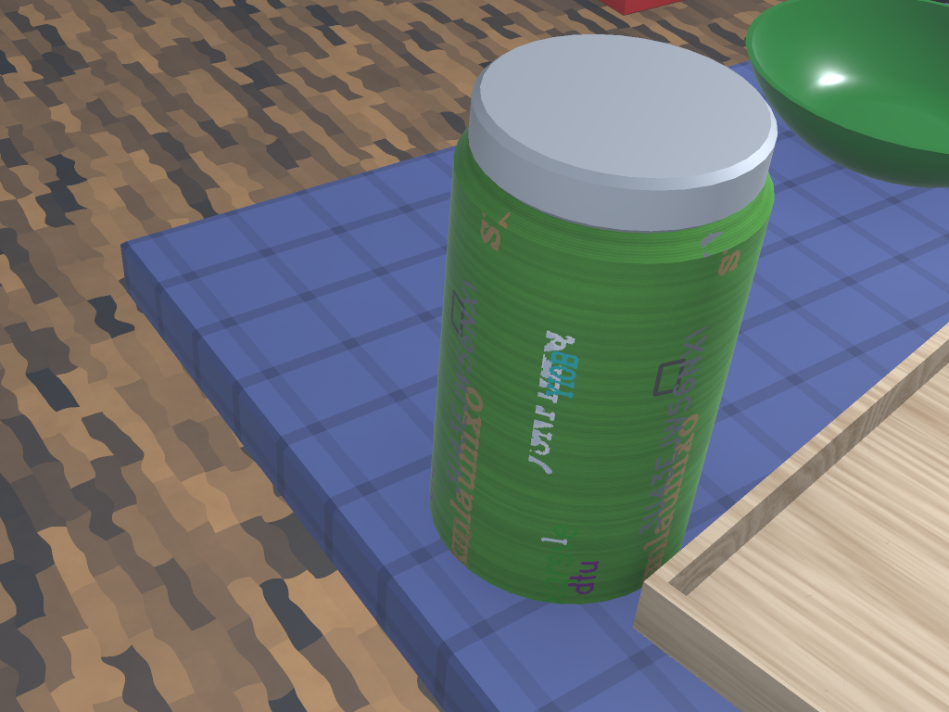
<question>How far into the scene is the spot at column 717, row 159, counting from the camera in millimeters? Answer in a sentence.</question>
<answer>The camera sees the spot at column 717, row 159 at a depth of 292 mm.</answer>
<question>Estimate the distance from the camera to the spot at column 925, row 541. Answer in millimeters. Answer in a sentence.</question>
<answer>The distance from the camera to the spot at column 925, row 541 is 402 mm.</answer>
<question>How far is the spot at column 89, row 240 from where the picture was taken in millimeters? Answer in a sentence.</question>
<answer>The photo places the spot at column 89, row 240 at a depth of 1703 mm.</answer>
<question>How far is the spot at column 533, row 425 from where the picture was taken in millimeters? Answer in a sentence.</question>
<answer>Along the camera's viewing axis, the spot at column 533, row 425 is 329 mm out.</answer>
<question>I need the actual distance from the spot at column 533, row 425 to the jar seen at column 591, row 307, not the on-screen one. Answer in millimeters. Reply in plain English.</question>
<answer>Straight-line distance, the spot at column 533, row 425 to the jar seen at column 591, row 307: 43 mm.</answer>
